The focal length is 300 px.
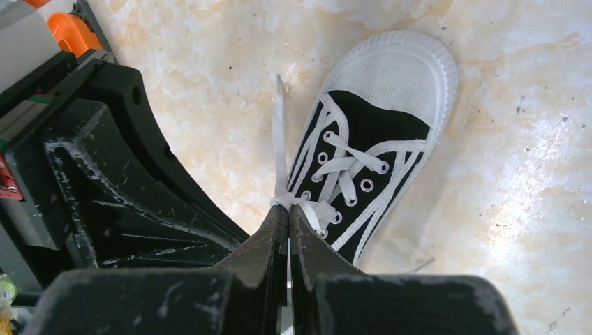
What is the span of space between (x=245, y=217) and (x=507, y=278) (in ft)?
0.781

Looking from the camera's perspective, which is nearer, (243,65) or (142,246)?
(142,246)

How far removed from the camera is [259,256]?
84mm

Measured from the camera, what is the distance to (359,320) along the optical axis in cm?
3.0

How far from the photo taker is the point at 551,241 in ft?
0.665

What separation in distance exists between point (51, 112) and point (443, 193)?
0.235 meters

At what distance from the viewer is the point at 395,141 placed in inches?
7.48

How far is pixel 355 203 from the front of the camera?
7.88 inches

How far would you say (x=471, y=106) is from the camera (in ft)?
0.680

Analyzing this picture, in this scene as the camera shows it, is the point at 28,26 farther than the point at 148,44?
No

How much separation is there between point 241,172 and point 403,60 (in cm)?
19.3

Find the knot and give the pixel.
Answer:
[296,202]

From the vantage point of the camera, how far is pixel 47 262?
125 mm

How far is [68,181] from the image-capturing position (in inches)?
4.00

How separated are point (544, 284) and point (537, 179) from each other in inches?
3.00

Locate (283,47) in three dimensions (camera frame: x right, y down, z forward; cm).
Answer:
(-1.2, -10.6, 26.3)

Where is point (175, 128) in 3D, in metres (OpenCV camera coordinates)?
(-0.139, -0.047, 0.348)

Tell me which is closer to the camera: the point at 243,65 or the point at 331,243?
the point at 331,243
